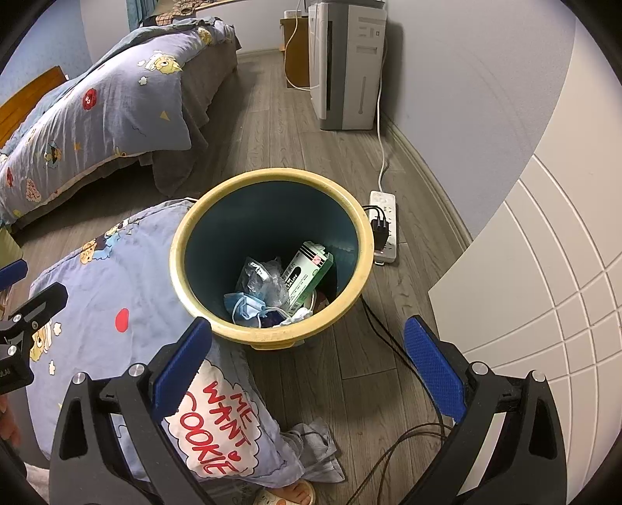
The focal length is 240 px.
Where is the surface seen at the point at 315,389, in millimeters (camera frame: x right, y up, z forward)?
(15, -263, 416)

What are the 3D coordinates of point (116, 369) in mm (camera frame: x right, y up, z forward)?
(-260, -157, 218)

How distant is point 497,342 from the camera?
0.883 ft

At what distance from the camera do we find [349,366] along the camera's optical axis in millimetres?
441

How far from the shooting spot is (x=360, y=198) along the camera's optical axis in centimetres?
69.3

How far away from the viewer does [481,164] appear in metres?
0.425

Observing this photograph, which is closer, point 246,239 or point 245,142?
point 246,239

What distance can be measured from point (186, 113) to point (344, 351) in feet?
2.611

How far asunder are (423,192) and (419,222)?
13.5 cm

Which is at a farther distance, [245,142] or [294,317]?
[245,142]

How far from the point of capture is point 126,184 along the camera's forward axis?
2.583ft

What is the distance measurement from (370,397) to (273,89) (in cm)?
163.0

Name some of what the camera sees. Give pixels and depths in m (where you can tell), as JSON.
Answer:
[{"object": "round trash bin", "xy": [194, 233], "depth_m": 0.310}, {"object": "blue face mask", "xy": [244, 309], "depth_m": 0.349}, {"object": "crumpled clear wrapper", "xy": [261, 282]}, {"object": "blue quilt", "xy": [96, 109]}, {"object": "white panelled cabinet", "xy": [544, 272]}, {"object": "power strip", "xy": [383, 202]}]

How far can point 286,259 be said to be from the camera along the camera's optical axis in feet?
1.584

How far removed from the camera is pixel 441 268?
0.557m

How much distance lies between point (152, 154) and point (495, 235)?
90.0 centimetres

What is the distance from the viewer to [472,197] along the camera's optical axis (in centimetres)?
48.5

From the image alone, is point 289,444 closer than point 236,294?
Yes
